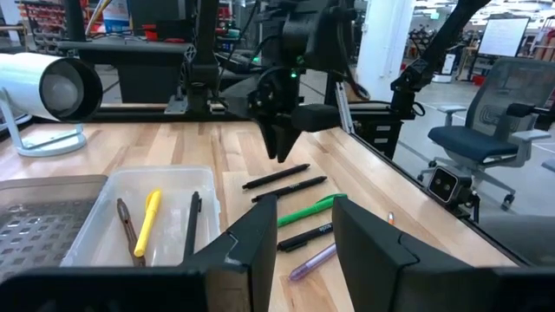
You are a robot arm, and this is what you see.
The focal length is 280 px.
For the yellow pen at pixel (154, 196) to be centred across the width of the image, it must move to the right.
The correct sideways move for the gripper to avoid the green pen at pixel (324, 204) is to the left.
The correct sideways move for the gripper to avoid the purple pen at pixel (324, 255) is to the left.
